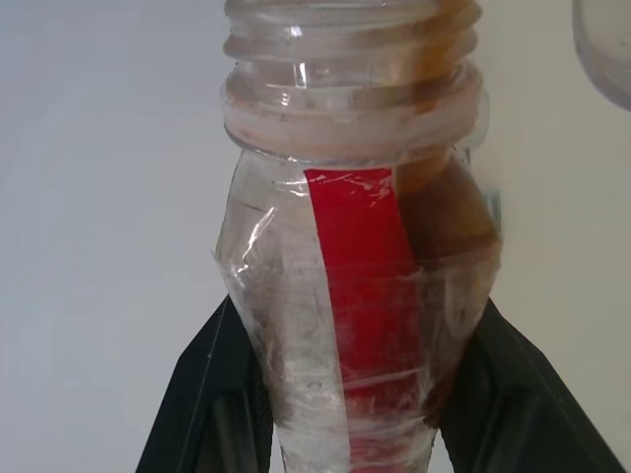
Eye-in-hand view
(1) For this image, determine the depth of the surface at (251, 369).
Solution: 6.5 centimeters.
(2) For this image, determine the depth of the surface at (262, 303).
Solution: 6.4 centimeters.
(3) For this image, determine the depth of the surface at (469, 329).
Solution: 6.7 centimeters.
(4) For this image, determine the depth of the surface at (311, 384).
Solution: 6.6 centimeters.
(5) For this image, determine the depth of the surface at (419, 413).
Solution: 7.1 centimeters.
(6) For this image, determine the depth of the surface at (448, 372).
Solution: 6.9 centimeters.
